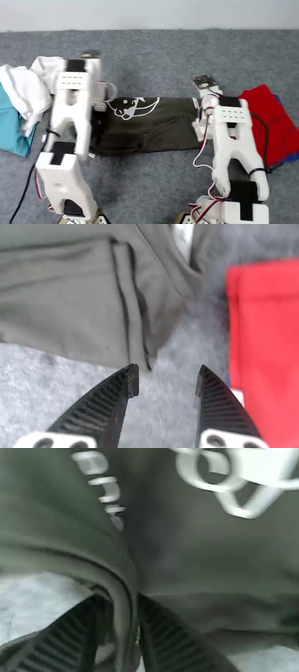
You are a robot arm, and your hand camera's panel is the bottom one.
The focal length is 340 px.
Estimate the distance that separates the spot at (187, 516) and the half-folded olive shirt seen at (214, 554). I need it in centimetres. 2.4 centimetres
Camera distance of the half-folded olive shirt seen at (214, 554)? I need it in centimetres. 16.8 centimetres
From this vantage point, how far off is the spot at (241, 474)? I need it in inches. 6.1 inches
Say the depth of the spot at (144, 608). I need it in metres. 0.126 metres
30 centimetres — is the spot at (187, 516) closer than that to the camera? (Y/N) Y
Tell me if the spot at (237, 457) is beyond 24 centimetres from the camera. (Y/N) N
